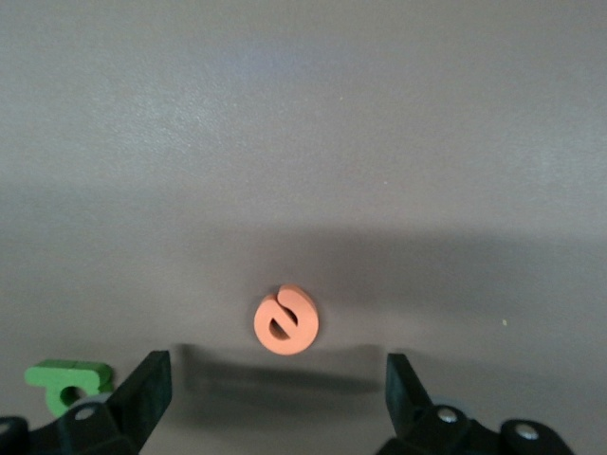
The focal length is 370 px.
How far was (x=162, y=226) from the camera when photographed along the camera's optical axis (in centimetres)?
15.0

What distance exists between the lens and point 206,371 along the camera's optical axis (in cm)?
15.5

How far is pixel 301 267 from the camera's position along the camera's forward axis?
0.15 m

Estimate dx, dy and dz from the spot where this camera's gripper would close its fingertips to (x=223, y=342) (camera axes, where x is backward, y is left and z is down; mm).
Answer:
(10, 24, -12)

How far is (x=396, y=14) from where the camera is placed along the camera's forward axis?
13.9cm

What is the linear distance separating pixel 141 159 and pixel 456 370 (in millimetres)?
155

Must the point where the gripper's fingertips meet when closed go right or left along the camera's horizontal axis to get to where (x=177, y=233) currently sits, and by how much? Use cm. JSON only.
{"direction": "left", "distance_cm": 4.2}

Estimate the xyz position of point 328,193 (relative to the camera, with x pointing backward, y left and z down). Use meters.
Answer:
(-0.146, -0.009, -0.014)

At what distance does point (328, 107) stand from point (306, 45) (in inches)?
1.00

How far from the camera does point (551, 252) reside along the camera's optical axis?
144 millimetres

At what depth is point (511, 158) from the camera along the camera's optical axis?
0.464 ft

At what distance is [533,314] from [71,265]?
192 millimetres

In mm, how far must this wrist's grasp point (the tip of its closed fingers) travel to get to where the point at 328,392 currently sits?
25

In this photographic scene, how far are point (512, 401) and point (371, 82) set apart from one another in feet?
0.46

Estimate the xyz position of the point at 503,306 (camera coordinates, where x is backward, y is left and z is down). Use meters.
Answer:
(-0.147, -0.079, 0.031)

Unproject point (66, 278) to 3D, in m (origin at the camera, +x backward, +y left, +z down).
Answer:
(-0.154, 0.101, 0.021)

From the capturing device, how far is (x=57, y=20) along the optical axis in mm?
145

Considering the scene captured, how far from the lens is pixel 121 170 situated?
14.9 centimetres

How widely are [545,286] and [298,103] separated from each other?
0.12 metres

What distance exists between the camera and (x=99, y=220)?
15.1 centimetres

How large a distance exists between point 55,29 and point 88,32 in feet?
0.04

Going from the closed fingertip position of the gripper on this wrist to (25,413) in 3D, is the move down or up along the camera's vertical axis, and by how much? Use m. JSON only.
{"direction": "down", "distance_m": 0.022}
